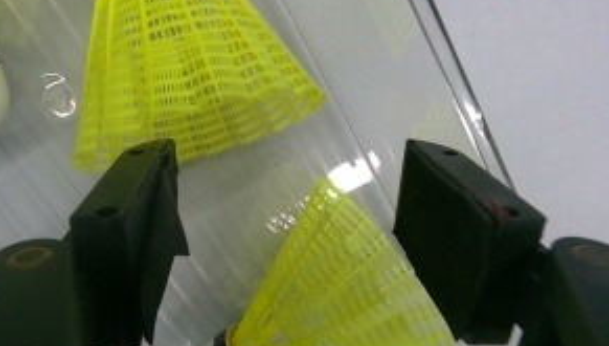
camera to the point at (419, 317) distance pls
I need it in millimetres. Maybe 106 millimetres.
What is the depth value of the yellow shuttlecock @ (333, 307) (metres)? Roughly 0.117 metres.
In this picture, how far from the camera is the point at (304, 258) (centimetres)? 12.5 centimetres.
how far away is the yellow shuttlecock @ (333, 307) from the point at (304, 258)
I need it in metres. About 0.016 metres.
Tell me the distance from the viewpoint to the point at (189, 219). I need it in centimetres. The depth is 15.4 centimetres.
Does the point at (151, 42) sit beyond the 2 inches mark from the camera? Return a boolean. true
